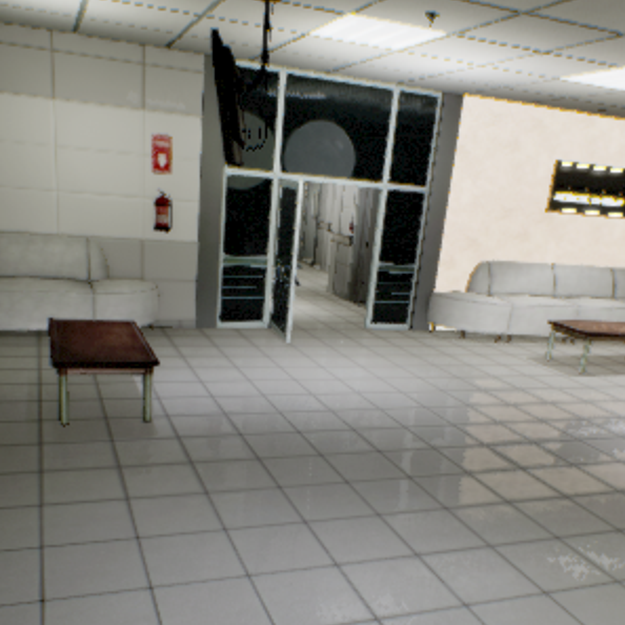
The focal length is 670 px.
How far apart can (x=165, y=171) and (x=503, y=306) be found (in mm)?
4979

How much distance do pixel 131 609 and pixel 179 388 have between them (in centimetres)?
355

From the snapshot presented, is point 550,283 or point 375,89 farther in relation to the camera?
point 550,283

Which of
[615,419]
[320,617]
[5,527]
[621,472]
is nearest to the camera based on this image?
[320,617]

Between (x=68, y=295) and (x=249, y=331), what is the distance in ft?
8.22

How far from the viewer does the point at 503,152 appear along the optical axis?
408 inches

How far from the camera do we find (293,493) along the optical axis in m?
4.34

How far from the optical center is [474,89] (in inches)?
367

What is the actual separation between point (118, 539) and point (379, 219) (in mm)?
7106

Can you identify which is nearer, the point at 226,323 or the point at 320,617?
the point at 320,617

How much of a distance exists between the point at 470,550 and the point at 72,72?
6.99m

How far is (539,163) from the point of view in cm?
1062

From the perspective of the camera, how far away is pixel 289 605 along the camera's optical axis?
10.2ft

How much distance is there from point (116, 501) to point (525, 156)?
8509 mm

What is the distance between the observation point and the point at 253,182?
30.1 feet

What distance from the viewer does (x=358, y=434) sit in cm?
559

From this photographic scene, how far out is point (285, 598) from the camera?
10.3 feet

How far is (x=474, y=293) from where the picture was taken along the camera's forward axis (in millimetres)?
10153

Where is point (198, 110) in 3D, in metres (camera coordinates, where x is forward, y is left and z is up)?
(8.73, 1.40, 2.38)

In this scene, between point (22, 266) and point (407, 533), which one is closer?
point (407, 533)

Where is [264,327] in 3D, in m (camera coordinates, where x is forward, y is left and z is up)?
(9.57, 0.69, -0.27)

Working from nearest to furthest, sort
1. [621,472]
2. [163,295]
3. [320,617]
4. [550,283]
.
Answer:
[320,617] < [621,472] < [163,295] < [550,283]

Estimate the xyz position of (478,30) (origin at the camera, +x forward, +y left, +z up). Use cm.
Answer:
(618, -140, 230)
